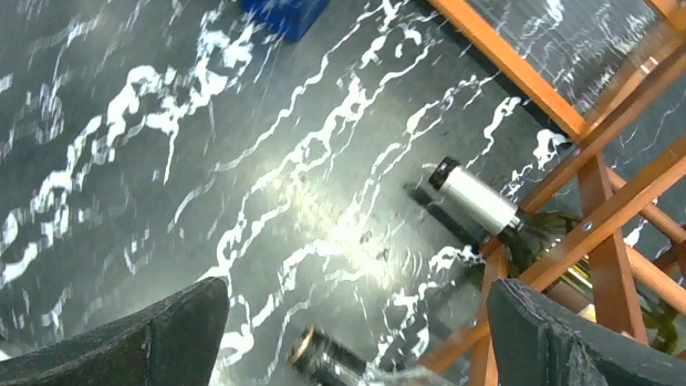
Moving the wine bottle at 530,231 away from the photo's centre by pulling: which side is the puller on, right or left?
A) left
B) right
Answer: B
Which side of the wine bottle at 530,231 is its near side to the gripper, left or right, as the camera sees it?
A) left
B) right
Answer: A
